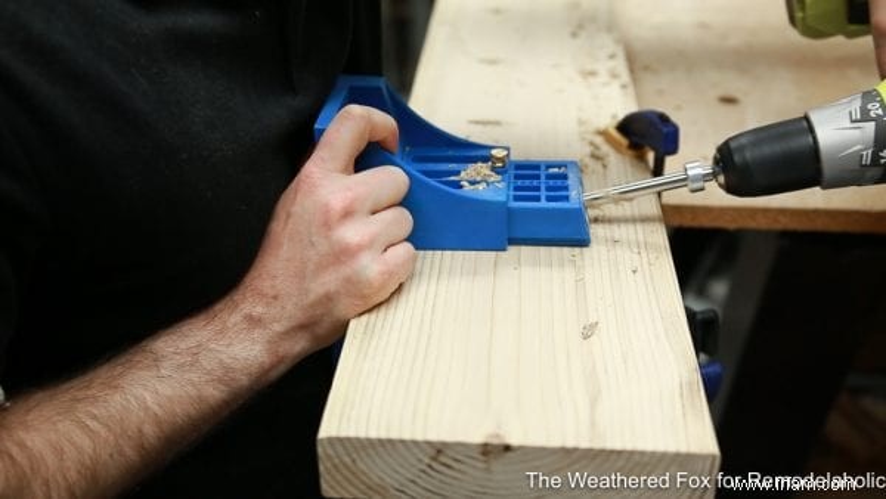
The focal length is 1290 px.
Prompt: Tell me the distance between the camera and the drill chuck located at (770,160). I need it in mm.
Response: about 648 millimeters

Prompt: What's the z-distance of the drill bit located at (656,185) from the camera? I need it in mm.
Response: about 690 millimeters

